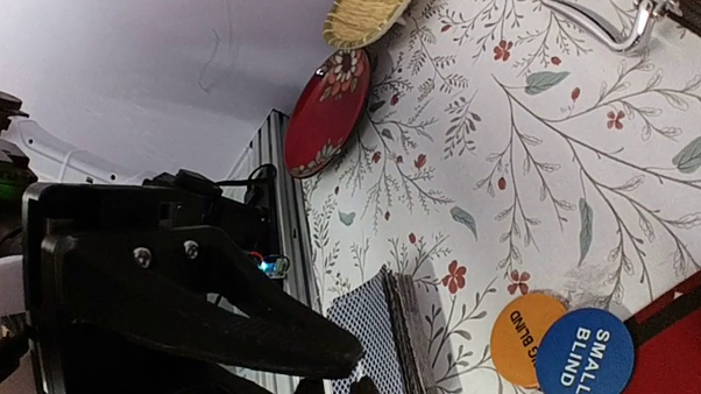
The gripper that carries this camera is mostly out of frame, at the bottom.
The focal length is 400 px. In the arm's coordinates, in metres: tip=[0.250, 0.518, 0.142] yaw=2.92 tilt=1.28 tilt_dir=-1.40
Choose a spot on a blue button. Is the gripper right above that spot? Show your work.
Blue button: pixel (586, 351)
Spot straight below the gripper: (542, 389)
Offset right in the picture: about 0.025 m
Offset up in the picture: about 0.012 m
Picture right, in the arm's axes = (cos(yaw), sin(yaw)) = (cos(2.92), sin(2.92)) = (-0.976, 0.220)
Picture up, in the arm's axes = (-sin(yaw), cos(yaw)) = (-0.220, -0.976)
Move = offset right * picture right + offset up * picture up = 0.025 * (-0.976, 0.220) + 0.012 * (-0.220, -0.976) = (-0.027, -0.006) m
Goal = tip + move = (0.250, 0.518) + (-0.027, -0.006) = (0.223, 0.512) m
Distance to move = sqrt((-0.027)^2 + (-0.006)^2) = 0.028 m
Lined up (within 0.02 m)? 0.028 >= 0.02, so no
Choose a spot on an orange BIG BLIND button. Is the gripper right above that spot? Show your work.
Orange BIG BLIND button: pixel (523, 322)
Spot straight below the gripper: (542, 389)
Offset right in the picture: about -0.005 m
Offset up in the picture: about 0.038 m
Picture right, in the arm's axes = (cos(yaw), sin(yaw)) = (cos(2.92), sin(2.92)) = (-0.976, 0.220)
Picture up, in the arm's axes = (-sin(yaw), cos(yaw)) = (-0.220, -0.976)
Move = offset right * picture right + offset up * picture up = -0.005 * (-0.976, 0.220) + 0.038 * (-0.220, -0.976) = (-0.003, -0.038) m
Goal = tip + move = (0.250, 0.518) + (-0.003, -0.038) = (0.247, 0.480) m
Distance to move = sqrt((-0.003)^2 + (-0.038)^2) = 0.038 m
Lined up (within 0.02 m)? 0.038 >= 0.02, so no
